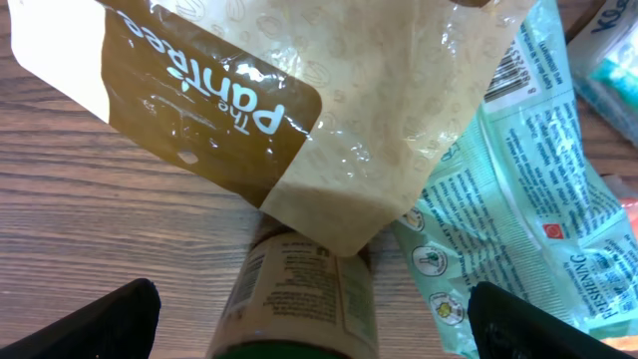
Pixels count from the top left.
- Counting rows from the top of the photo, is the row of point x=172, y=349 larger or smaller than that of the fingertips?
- larger
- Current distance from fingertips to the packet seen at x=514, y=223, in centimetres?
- about 6.8 centimetres
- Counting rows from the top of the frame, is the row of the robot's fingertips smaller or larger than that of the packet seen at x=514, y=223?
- larger
